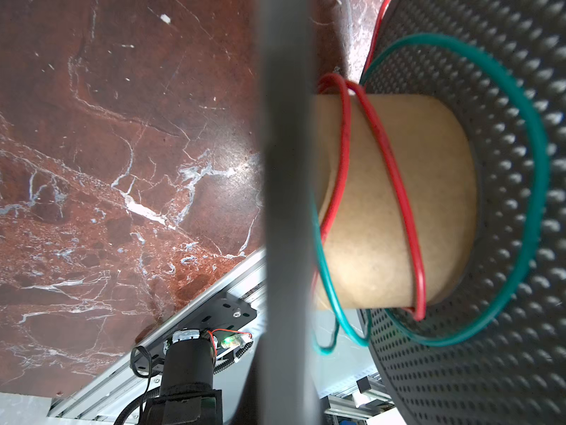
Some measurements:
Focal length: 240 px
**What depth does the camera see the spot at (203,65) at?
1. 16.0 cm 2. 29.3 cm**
1

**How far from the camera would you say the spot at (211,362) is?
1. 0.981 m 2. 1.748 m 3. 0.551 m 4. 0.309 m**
4

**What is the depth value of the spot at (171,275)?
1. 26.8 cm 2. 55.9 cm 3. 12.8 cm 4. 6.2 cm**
1

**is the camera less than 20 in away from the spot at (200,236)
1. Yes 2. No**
1

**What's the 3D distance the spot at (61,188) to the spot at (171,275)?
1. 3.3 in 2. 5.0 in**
2

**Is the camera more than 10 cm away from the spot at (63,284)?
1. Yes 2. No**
1

